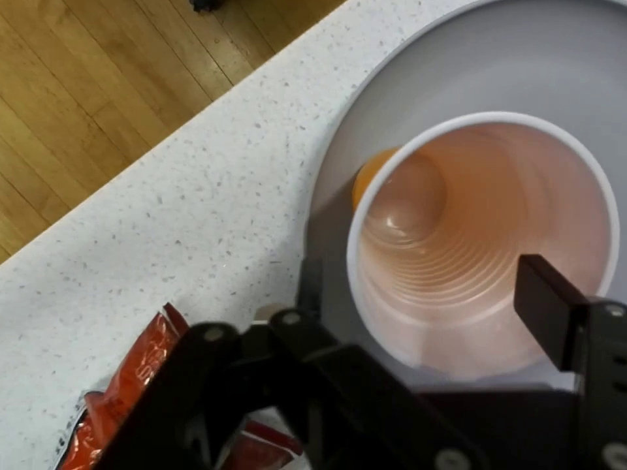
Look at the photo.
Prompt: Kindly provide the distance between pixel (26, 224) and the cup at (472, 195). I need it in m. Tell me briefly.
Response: Somewhere around 1.133 m.

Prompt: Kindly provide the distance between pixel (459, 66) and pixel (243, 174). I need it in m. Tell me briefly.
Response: 0.130 m or so.

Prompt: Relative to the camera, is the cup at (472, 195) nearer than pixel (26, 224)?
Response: yes

